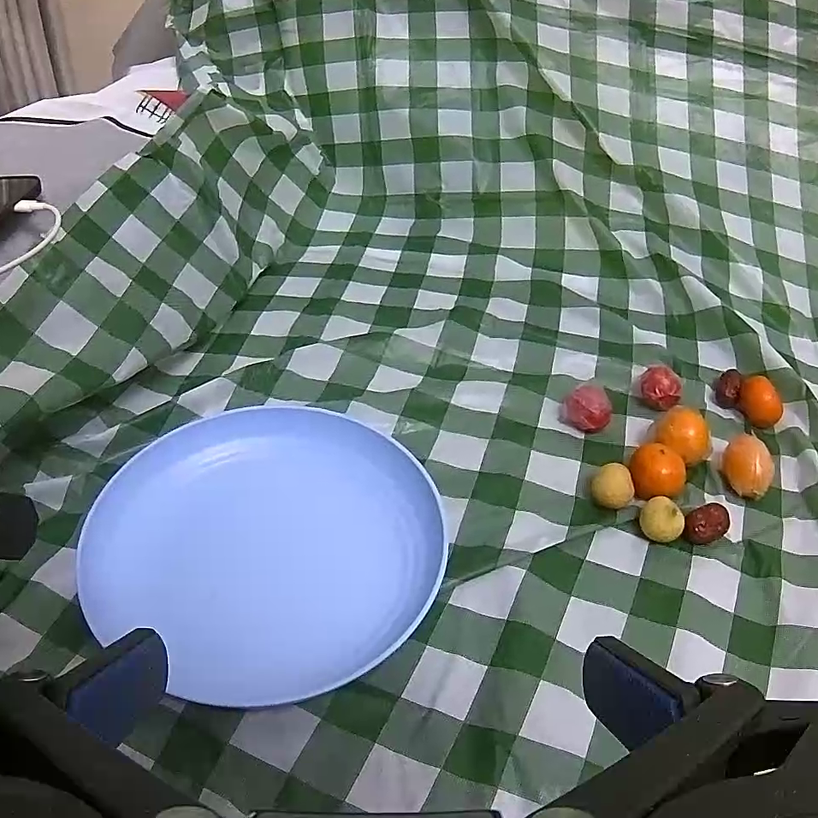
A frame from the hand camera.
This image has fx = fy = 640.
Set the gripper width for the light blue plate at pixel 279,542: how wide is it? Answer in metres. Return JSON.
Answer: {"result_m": 0.195}
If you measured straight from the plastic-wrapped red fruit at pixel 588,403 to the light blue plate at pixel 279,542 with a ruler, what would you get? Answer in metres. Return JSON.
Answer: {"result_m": 0.221}
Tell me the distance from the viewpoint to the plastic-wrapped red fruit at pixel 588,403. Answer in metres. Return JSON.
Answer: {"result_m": 0.410}
